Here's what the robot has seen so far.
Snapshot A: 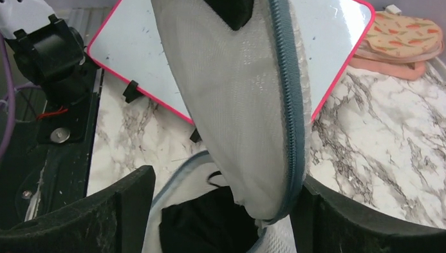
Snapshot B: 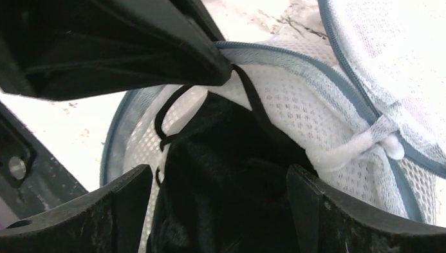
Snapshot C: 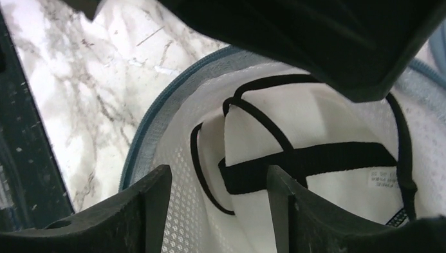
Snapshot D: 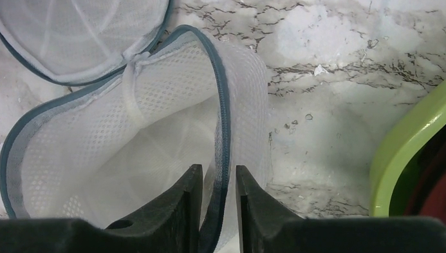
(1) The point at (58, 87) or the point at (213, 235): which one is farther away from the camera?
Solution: The point at (58, 87).
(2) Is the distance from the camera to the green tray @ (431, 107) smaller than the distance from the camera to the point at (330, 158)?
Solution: Yes.
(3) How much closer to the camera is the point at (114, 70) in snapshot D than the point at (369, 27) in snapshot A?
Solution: 178 millimeters.
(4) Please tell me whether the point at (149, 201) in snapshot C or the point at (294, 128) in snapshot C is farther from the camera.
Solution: The point at (294, 128) in snapshot C.
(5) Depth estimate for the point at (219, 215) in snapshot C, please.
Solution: 219 millimeters.
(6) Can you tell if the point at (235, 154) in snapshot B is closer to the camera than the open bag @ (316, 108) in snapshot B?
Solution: No.
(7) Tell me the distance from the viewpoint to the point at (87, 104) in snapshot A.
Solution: 492 millimeters.
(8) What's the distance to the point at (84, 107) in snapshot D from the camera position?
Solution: 218 millimeters.
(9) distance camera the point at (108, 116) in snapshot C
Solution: 265 millimeters.
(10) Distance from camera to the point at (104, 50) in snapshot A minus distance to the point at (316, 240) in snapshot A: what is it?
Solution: 418 millimeters.
